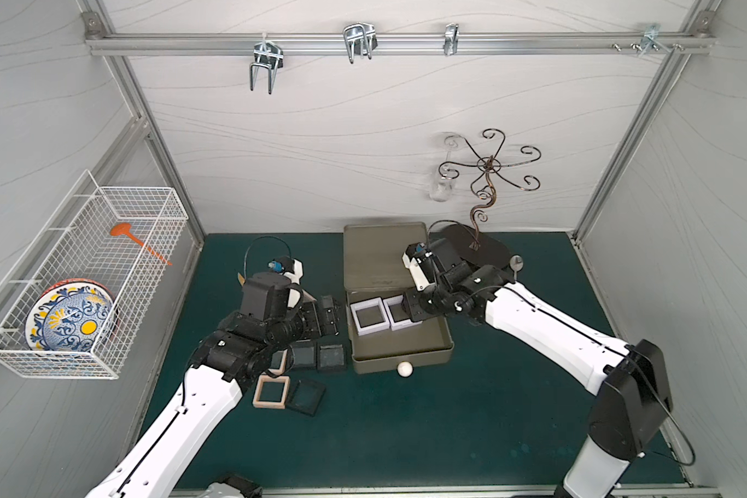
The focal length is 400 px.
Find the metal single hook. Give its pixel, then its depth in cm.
(451, 40), 79.9 cm
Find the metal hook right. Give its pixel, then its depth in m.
(651, 35), 0.780 m
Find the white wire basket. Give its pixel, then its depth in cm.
(77, 299), 63.3 cm
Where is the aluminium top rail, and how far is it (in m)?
(451, 40), 0.799 m
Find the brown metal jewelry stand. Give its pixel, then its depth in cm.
(472, 245), 118.7 cm
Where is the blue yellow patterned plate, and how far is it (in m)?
(68, 314), 0.633 m
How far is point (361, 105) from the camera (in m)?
0.952
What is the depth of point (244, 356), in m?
0.519
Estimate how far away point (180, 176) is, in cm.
109.2
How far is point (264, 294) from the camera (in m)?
0.553
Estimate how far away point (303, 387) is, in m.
0.919
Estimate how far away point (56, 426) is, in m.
0.700
